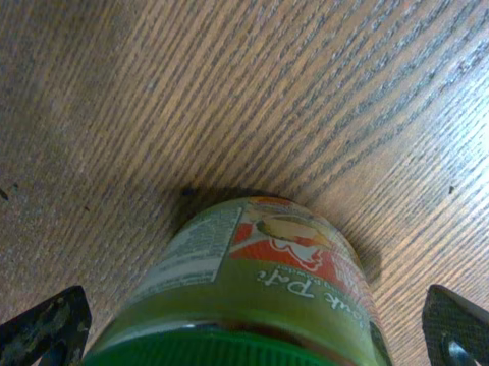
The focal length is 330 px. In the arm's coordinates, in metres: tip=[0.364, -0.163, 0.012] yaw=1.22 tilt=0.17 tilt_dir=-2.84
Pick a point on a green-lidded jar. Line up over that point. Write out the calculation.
Green-lidded jar: at (252, 298)
Going straight down, the gripper lands at: (265, 263)
Error right in the picture ≈ 0.003 m
Error up in the picture ≈ 0.022 m, after correcting for the viewing angle (in raw pixels, the point is below the landing spot)
Picture right, in the arm's axes = (cos(yaw), sin(yaw)) = (cos(1.22), sin(1.22)) = (0.344, 0.939)
Picture up, in the arm's axes = (-sin(yaw), cos(yaw)) = (-0.939, 0.344)
Move = error right × picture right + error up × picture up = 0.003 × (0.344, 0.939) + 0.022 × (-0.939, 0.344) = (-0.020, 0.010) m
New position = tip + move = (0.364, -0.163) + (-0.020, 0.010) = (0.344, -0.153) m
Distance to move = √((-0.020)² + 0.010²) = 0.022 m
Already lined up (within 0.02 m)? 0.022 ≥ 0.02, so no
